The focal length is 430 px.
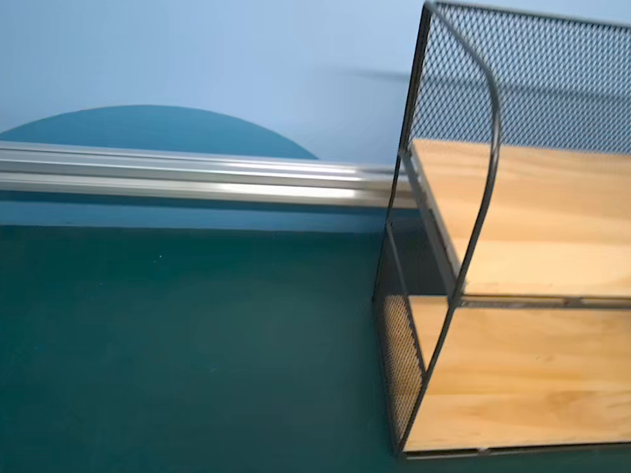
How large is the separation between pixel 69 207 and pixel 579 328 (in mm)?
506

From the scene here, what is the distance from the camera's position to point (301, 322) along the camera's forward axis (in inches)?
15.22

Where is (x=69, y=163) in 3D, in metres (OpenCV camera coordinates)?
(-0.214, -0.059, 0.421)

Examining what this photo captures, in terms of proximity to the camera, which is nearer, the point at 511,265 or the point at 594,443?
the point at 511,265

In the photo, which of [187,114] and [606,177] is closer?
[606,177]

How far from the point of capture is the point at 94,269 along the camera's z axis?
1.432 ft

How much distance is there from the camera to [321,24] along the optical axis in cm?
40.2

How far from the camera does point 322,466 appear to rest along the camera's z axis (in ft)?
0.973

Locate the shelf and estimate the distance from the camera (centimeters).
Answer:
[592,243], 22.0 centimeters

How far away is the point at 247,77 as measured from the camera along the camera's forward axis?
430 millimetres

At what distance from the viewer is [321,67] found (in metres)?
0.424

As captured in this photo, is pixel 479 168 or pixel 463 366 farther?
pixel 463 366

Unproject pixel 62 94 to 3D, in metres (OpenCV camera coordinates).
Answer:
(-0.228, -0.120, 0.441)

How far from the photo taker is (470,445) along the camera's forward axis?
296mm

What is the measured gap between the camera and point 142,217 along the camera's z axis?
48.6 cm

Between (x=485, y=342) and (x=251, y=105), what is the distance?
30.7 centimetres

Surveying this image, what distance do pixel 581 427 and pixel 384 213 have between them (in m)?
0.268

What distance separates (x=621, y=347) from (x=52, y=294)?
0.514 meters
